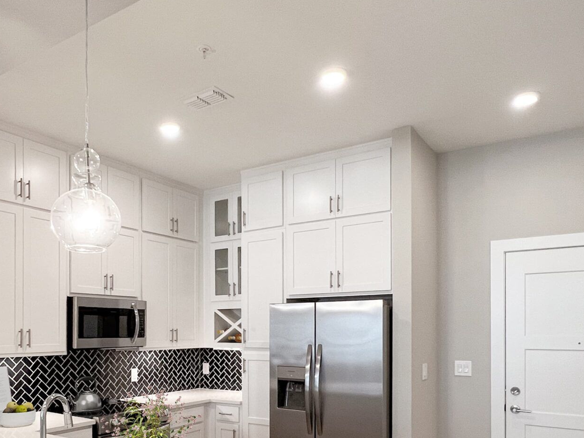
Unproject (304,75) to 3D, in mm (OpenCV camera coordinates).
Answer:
(44, -728, 3083)

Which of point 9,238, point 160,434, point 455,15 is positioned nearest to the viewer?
point 160,434

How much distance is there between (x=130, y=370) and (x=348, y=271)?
1999mm

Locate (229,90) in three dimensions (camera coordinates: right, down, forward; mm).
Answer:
(-365, -700, 3228)

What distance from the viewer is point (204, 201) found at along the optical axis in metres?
5.36

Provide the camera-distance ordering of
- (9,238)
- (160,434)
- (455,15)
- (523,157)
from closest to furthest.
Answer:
1. (160,434)
2. (455,15)
3. (9,238)
4. (523,157)

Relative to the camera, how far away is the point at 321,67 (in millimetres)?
3011

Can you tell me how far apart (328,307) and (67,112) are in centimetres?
212

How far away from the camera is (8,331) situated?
3.37 meters

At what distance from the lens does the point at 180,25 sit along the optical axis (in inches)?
99.2

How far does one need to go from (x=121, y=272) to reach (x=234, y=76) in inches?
78.2

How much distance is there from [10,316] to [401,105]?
9.05 feet

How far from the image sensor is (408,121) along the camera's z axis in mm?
3830

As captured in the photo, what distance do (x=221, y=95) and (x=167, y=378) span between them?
2.83m

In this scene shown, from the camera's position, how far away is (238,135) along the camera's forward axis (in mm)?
3934

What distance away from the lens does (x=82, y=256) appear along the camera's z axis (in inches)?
156

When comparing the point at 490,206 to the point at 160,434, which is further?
the point at 490,206

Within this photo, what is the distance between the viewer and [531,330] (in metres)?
4.06

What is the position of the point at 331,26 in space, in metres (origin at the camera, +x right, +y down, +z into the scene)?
(0.15, -0.82, 2.61)

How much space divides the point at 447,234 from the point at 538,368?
1134 mm

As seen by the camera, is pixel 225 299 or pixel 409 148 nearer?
pixel 409 148

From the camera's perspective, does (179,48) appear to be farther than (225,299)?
No

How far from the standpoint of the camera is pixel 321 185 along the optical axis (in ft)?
14.2
